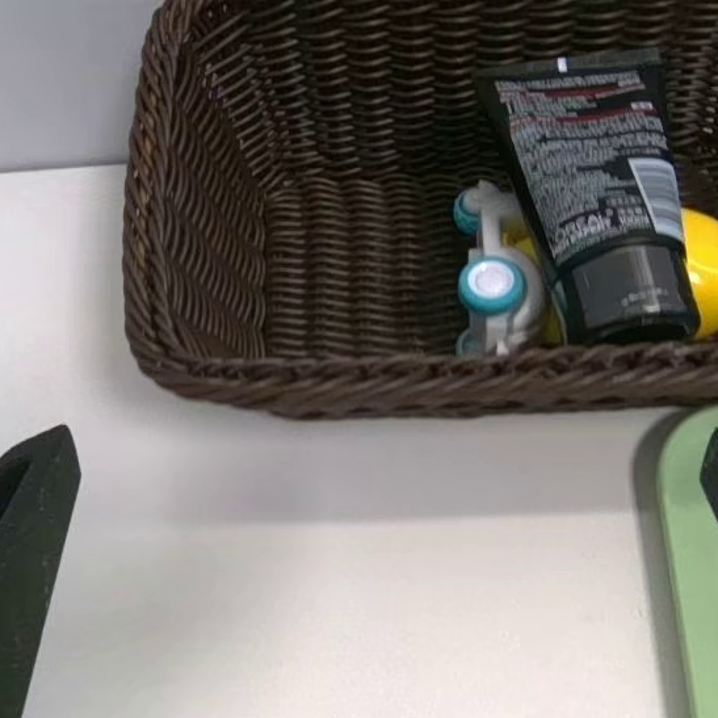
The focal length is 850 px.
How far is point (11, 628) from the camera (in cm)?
9.5
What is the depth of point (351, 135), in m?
0.41
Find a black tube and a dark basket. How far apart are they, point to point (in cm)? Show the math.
Black tube: at (599, 197), depth ≈ 30.6 cm
Dark basket: at (410, 383), depth ≈ 28.4 cm
Offset across the image ≈ 10.0 cm
Depth offset = 30.6 − 28.4 = 2.2 cm
Straight-line distance = √(offset across the image² + depth offset²) = √(10.0² + 2.2²) = 10.2 cm
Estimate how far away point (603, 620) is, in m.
0.35
